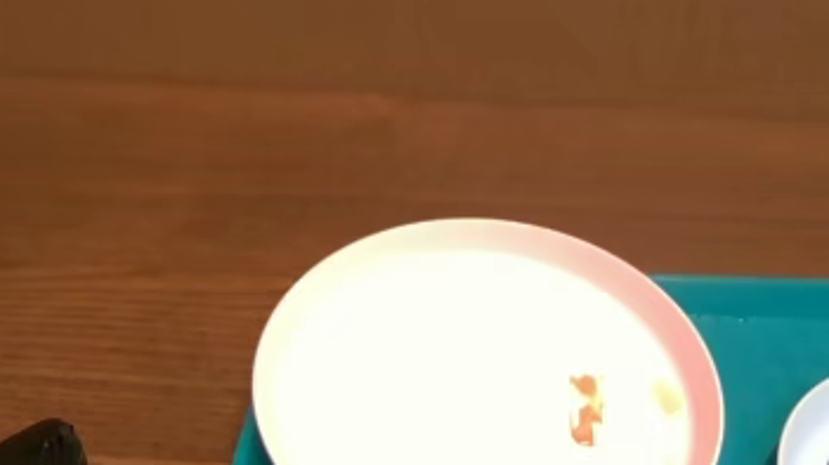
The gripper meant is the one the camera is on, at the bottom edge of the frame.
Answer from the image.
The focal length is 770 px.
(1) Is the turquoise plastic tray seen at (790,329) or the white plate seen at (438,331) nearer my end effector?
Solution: the white plate
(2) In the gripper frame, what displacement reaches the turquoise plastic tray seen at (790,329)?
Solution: 167 mm right, 160 mm down and 245 mm forward
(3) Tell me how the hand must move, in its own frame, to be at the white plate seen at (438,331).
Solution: 10 mm left, 140 mm down and 217 mm forward
